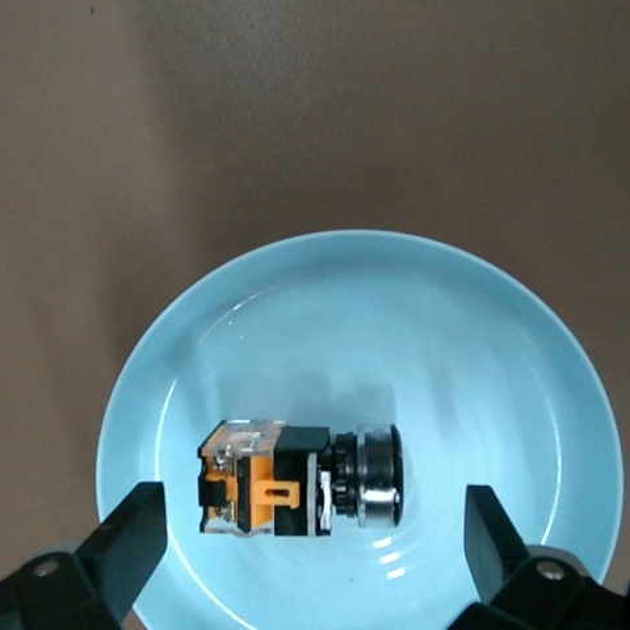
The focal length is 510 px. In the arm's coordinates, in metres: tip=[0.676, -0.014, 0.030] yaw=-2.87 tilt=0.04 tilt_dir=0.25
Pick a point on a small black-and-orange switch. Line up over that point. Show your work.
Small black-and-orange switch: at (297, 479)
Where the gripper would land: (314, 512)
Offset right in the picture: about -0.005 m
Offset up in the picture: about 0.013 m
Picture right, in the arm's axes = (cos(yaw), sin(yaw)) = (cos(-2.87), sin(-2.87)) = (-0.963, -0.268)
Picture up, in the arm's axes = (-sin(yaw), cos(yaw)) = (0.268, -0.963)
Move = offset right * picture right + offset up * picture up = -0.005 * (-0.963, -0.268) + 0.013 * (0.268, -0.963) = (0.008, -0.011) m
Target = tip + move = (0.676, -0.014) + (0.008, -0.011) = (0.684, -0.025) m
Length of the move = sqrt(0.008^2 + (-0.011)^2) = 0.014 m
Lined up before the move (within 0.02 m)? 0.014 < 0.02, so yes
